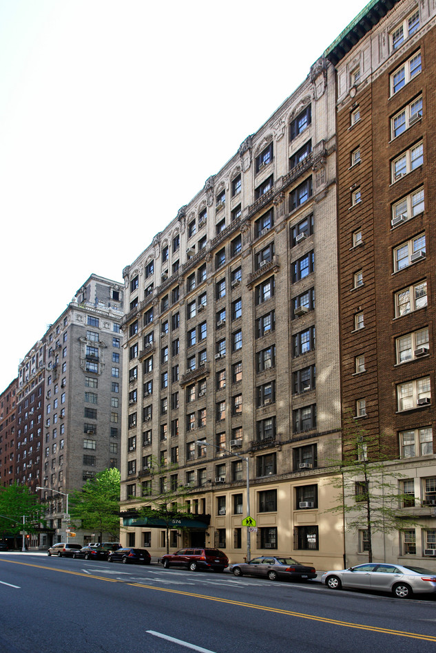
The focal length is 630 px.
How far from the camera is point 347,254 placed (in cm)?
3995

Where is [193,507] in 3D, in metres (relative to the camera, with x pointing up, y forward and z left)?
(-15.74, 54.40, 2.16)

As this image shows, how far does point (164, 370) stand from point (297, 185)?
1007 inches

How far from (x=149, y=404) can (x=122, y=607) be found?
50.8 meters

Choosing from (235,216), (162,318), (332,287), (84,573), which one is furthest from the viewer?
(162,318)

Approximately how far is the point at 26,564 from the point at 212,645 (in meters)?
34.0

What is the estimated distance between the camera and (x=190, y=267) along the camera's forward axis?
60.9m

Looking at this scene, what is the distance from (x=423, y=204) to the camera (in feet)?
114

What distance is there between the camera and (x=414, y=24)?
124ft

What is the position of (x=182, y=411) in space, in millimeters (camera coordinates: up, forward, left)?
(-7952, 58747, 3300)

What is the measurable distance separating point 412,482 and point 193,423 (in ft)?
90.3

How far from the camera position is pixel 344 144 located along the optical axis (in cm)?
4208

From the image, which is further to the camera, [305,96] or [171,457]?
[171,457]

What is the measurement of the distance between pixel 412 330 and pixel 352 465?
792 cm

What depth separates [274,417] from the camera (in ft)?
148

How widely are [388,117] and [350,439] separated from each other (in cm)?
1965

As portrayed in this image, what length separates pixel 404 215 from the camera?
35.7 meters

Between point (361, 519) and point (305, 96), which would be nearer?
point (361, 519)

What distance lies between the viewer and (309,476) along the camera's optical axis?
40217 millimetres

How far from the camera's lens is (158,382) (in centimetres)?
6484

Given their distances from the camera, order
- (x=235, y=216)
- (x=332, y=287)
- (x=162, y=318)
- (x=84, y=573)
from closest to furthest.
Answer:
1. (x=84, y=573)
2. (x=332, y=287)
3. (x=235, y=216)
4. (x=162, y=318)

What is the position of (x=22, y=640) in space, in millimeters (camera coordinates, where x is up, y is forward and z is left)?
(-5821, 11615, 3626)

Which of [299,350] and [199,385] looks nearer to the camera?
[299,350]
